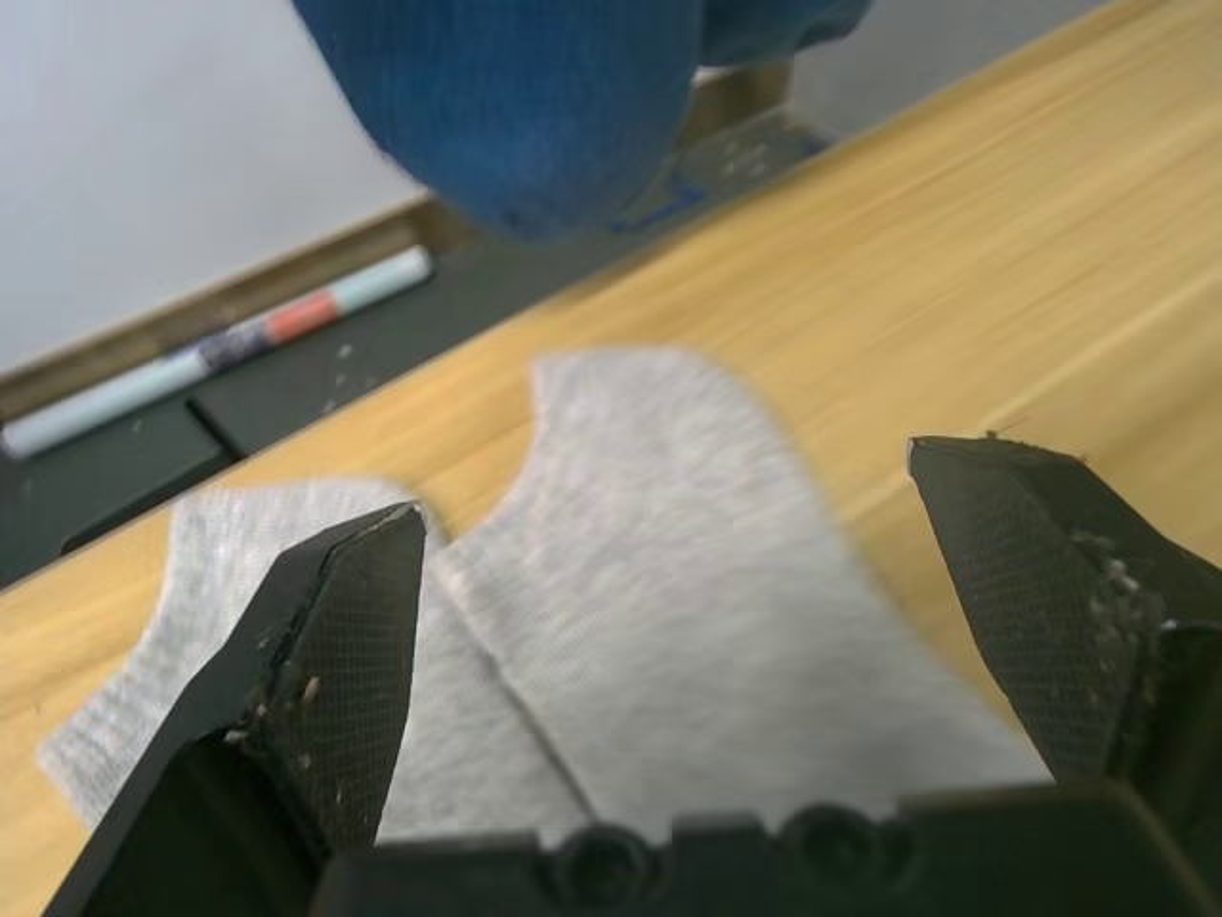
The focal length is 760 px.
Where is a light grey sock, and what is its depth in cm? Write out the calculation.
Location: (669, 593)
Edges: (560, 755), (838, 534)
Apparent size = √((838 − 560)² + (755 − 534)²) = 355 px
Physical size ≈ 8.0 cm
Distance = focal length × physical size / apparent size = 760 × 8.0 / 355 = 17.1 cm
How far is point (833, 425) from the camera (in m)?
0.197
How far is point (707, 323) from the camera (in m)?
0.215
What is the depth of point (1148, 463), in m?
0.192
